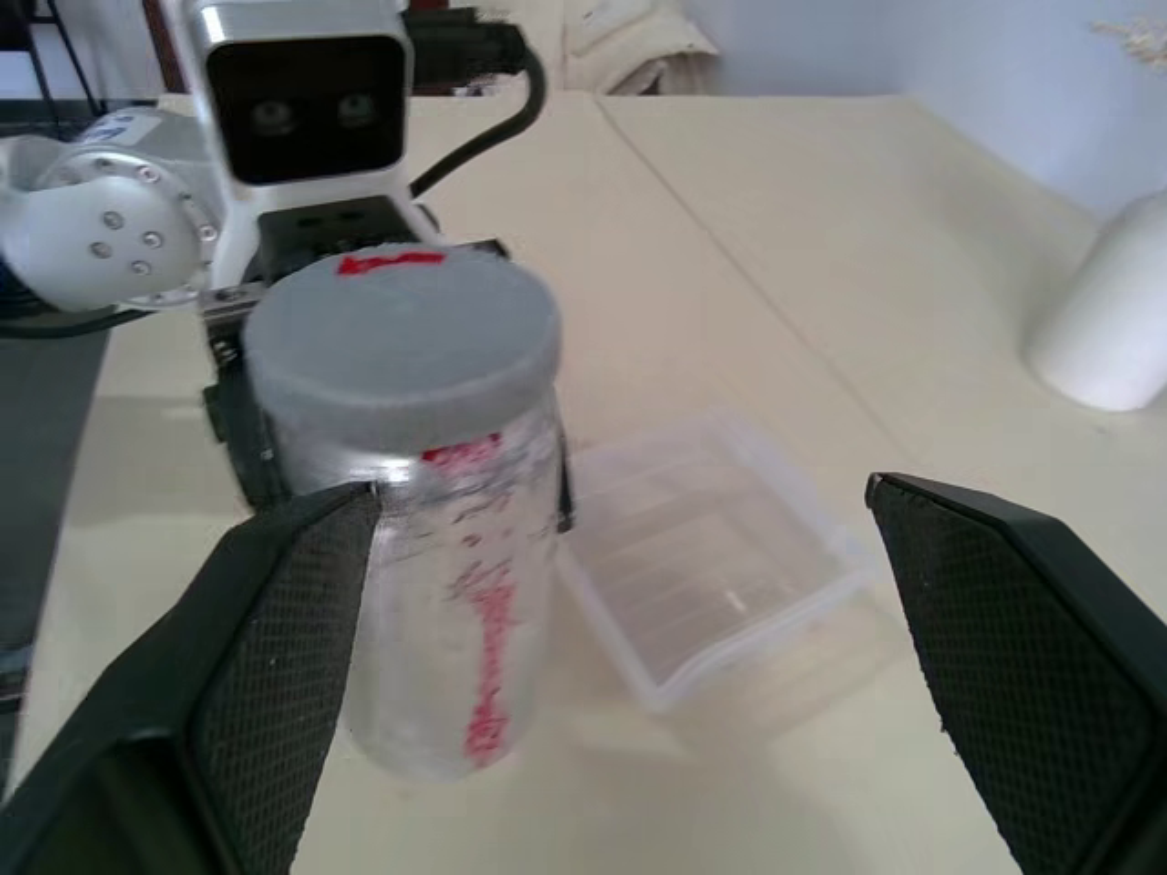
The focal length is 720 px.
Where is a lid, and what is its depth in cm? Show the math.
Position in the image: (387, 347)
Endpoints: (245, 349), (558, 349)
Apparent size = 558 - 245 = 313 px
Actual size ≈ 4.7 cm
Depth = focal length * actual size / apparent size = 720 * 4.7 / 313 = 10.8 cm
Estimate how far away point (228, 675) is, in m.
0.059
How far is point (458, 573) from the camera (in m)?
0.120
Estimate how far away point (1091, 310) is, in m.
0.417
